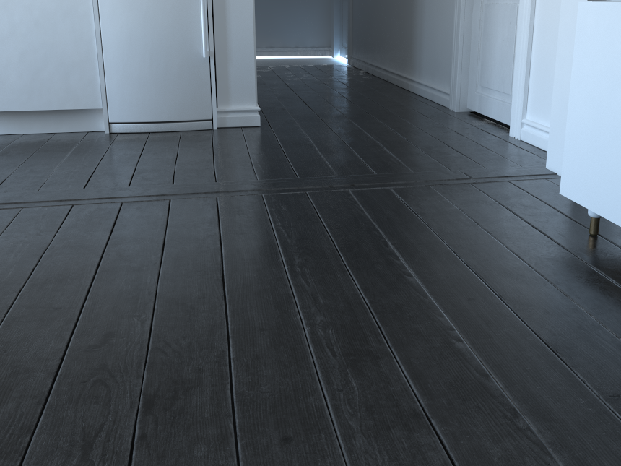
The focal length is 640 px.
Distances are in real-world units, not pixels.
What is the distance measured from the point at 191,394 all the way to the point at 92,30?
107 inches

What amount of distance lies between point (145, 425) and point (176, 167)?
6.06ft

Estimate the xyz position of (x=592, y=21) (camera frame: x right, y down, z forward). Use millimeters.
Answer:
(829, -620, 1793)

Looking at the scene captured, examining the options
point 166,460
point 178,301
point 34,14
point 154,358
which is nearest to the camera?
point 166,460

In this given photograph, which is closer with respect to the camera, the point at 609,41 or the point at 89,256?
the point at 609,41

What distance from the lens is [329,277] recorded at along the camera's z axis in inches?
69.5

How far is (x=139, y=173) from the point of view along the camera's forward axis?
279cm

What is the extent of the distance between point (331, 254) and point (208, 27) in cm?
237

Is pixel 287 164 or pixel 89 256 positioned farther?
pixel 287 164

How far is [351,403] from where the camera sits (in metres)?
1.23

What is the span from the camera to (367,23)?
6414 mm

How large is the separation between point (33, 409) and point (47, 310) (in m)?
0.41

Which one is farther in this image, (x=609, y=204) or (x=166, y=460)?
(x=609, y=204)

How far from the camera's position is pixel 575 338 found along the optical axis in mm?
1442

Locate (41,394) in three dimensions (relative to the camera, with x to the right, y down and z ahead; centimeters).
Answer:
(-52, 31, 128)

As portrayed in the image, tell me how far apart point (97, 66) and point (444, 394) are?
115 inches

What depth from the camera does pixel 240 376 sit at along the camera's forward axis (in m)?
1.32

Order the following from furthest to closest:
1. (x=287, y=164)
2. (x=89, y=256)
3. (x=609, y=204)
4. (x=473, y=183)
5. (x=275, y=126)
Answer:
(x=275, y=126) > (x=287, y=164) > (x=473, y=183) > (x=89, y=256) > (x=609, y=204)

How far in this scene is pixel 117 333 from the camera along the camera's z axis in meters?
1.49

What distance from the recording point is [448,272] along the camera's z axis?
178 cm

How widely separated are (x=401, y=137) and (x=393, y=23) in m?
2.48

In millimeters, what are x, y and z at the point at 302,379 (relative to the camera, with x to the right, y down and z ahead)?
(-14, 291, 1308)

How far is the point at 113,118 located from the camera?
358cm
